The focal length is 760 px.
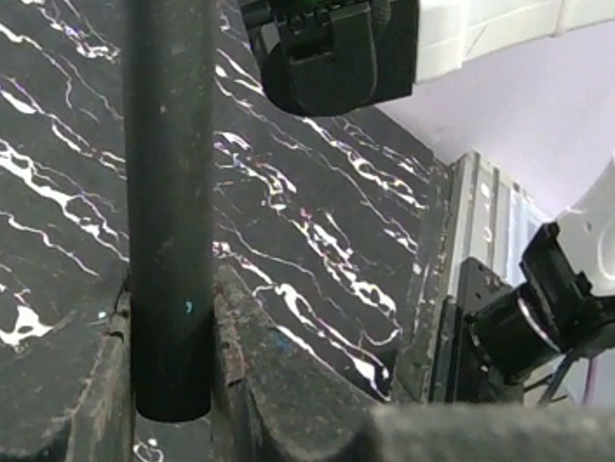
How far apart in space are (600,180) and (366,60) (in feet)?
0.96

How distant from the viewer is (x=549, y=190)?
904 millimetres

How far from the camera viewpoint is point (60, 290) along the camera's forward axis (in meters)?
0.44

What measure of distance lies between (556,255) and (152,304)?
1.665 feet

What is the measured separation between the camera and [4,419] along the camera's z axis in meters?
0.07

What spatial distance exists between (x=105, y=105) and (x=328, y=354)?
0.25 metres

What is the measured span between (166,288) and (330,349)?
0.44 metres

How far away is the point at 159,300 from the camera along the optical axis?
122 mm

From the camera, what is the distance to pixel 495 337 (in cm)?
64.9

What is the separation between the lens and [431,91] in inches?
33.40

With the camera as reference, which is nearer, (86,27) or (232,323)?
(232,323)

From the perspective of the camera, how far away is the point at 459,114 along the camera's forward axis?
0.86 metres

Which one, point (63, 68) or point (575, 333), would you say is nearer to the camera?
point (63, 68)

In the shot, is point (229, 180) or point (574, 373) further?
point (574, 373)

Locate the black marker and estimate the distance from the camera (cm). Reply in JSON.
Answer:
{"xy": [168, 159], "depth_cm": 11.6}

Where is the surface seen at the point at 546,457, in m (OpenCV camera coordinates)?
(0.010, 0.010, 0.035)

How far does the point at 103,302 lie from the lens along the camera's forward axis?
11.3 cm

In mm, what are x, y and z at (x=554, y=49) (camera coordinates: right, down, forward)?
(246, -184, 799)
